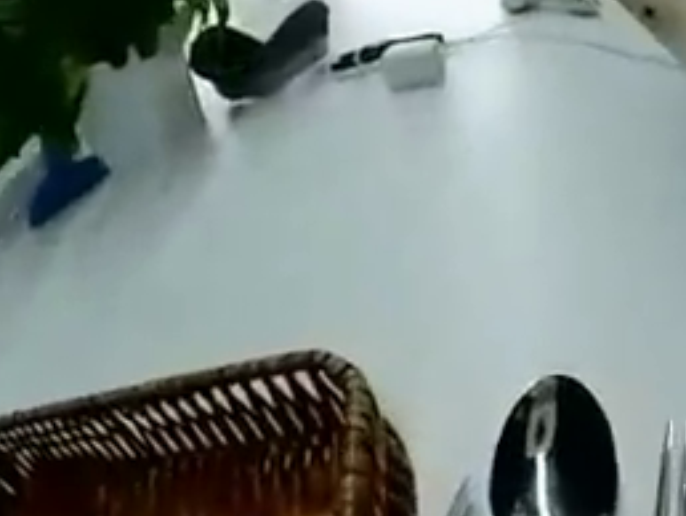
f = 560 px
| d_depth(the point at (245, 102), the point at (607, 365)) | 0.41 m |
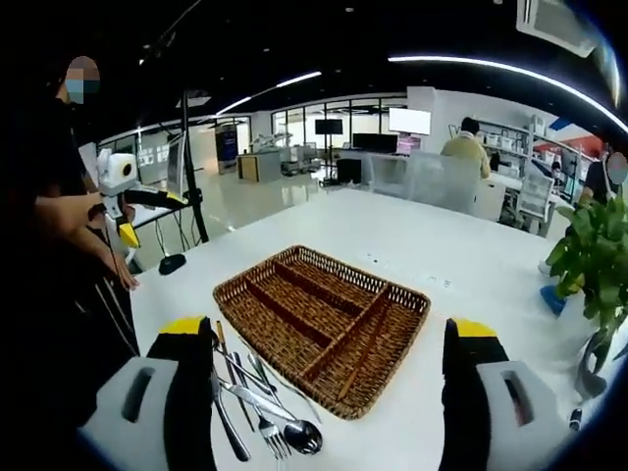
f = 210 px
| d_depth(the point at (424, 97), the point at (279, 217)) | 2.98 m |
